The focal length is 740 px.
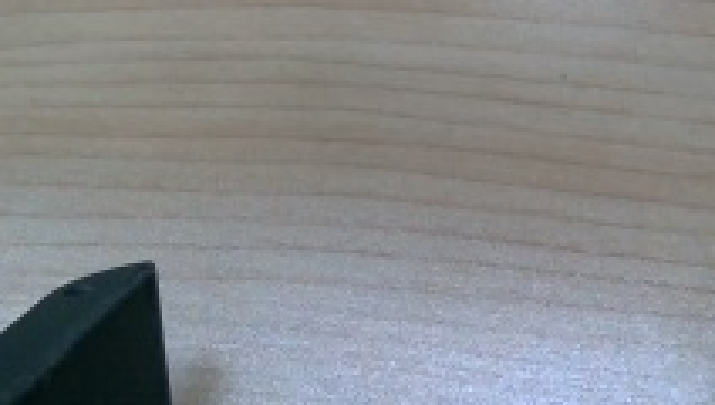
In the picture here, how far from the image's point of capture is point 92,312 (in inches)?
2.98

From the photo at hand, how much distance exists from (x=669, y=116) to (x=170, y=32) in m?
0.090

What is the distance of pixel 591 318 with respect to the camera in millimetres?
104

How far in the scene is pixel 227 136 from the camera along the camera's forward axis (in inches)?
4.96

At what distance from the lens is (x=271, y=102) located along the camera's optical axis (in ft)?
0.424

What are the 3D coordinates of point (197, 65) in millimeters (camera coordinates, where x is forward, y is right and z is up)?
(135, -28, 24)

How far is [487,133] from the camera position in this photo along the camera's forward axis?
0.123 meters

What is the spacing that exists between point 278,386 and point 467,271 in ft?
0.106

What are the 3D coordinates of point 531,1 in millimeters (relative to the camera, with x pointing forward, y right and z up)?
(138, 33, 38)

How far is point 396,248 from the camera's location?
0.112 m

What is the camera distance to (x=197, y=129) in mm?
127

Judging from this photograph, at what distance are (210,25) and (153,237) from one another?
45mm

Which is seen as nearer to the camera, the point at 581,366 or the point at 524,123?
the point at 581,366

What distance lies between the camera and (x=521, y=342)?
0.338 ft

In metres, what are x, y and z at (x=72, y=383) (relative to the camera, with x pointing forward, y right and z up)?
(0.070, -0.026, -0.017)

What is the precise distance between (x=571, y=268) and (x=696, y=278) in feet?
0.062

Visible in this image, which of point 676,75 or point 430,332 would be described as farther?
point 676,75

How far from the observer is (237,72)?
0.438 feet

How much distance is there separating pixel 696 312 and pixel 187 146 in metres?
0.085

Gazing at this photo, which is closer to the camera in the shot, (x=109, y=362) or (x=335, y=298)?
(x=109, y=362)

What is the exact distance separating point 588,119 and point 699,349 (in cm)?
4.3

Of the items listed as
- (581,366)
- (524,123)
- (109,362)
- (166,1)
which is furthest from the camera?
(166,1)

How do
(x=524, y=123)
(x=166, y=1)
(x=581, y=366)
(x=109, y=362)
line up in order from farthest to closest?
(x=166, y=1) → (x=524, y=123) → (x=581, y=366) → (x=109, y=362)
